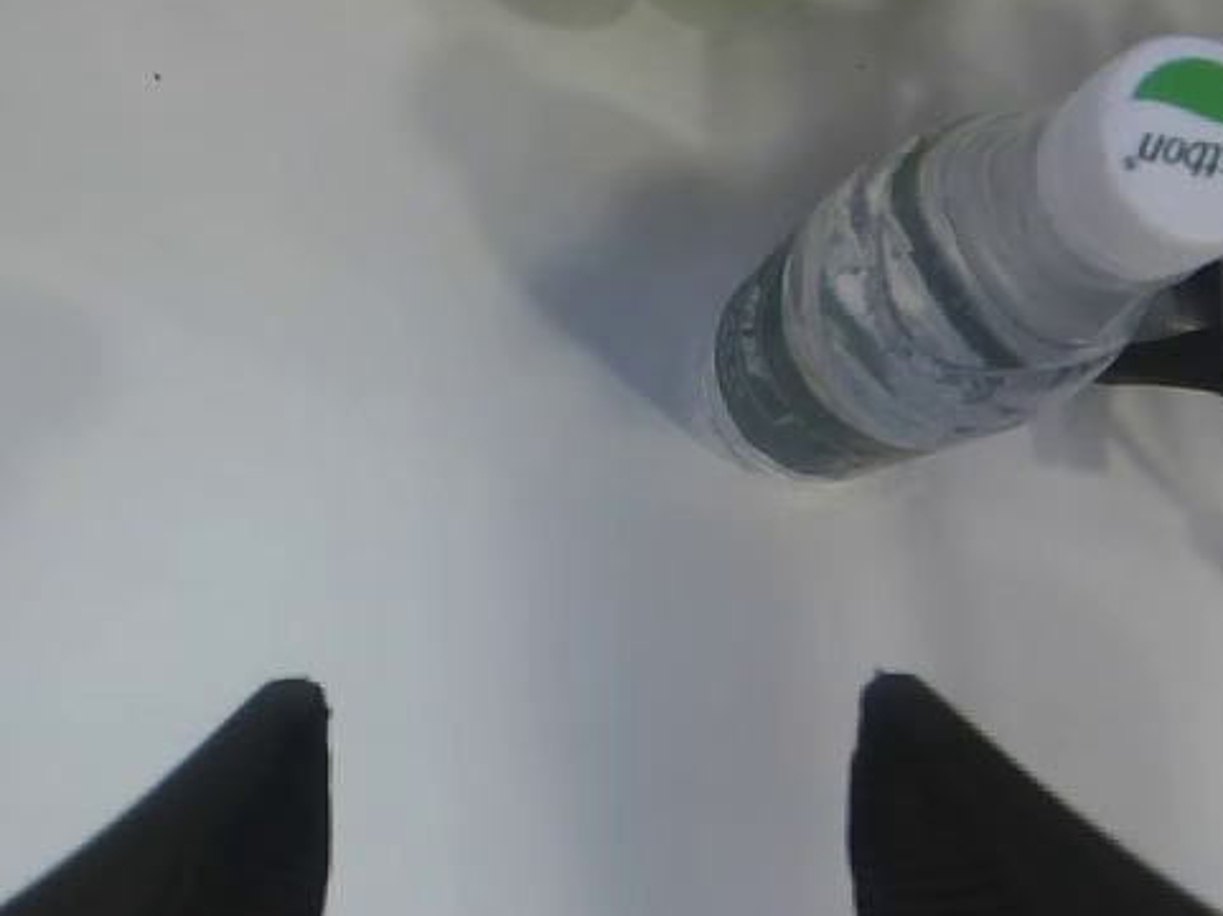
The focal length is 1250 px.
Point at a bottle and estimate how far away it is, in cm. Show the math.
Position in the image: (980, 268)
Endpoints: (936, 133), (1066, 394)
Size in the image = sqrt((1066 - 936)^2 + (394 - 133)^2) = 292 px
True size ≈ 5.3 cm
Distance = focal length * true size / size in the image = 1250 * 5.3 / 292 = 22.7 cm
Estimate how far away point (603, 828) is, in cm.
32.1
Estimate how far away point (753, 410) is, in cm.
29.6
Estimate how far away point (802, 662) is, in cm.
33.6
